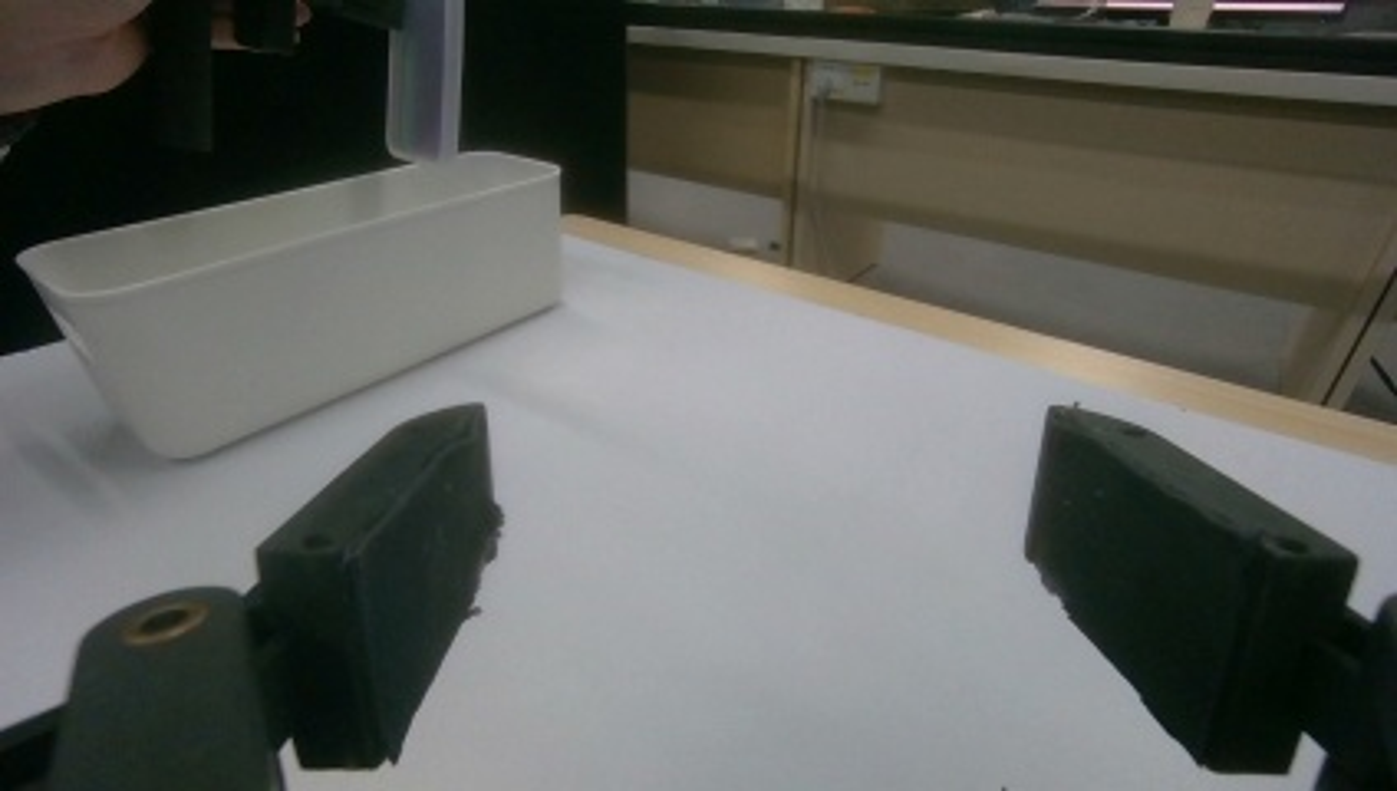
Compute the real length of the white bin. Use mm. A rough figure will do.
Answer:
258
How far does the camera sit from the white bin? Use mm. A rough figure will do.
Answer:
340
